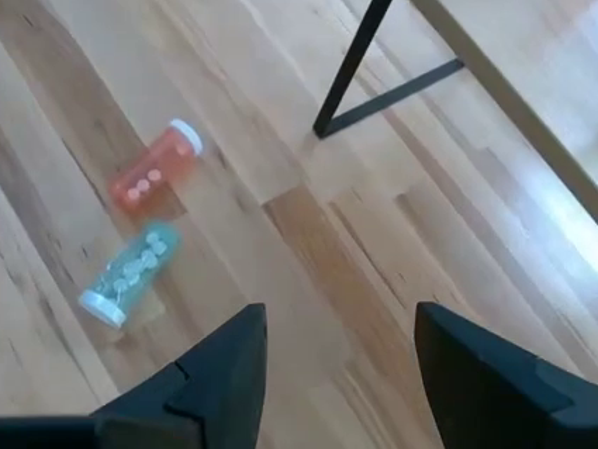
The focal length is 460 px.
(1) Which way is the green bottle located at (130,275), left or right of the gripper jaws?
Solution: Left.
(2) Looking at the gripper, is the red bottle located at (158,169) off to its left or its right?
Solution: The red bottle located at (158,169)? left.
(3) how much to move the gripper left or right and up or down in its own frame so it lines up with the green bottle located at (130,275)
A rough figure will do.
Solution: Go 11 cm to the left and 5 cm down.
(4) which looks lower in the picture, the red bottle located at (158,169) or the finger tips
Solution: The finger tips are lower in the picture.
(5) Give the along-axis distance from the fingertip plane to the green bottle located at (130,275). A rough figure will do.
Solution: Close to 14 cm.
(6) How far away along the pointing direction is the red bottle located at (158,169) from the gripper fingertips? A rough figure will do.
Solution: 20 cm from the fingertips.
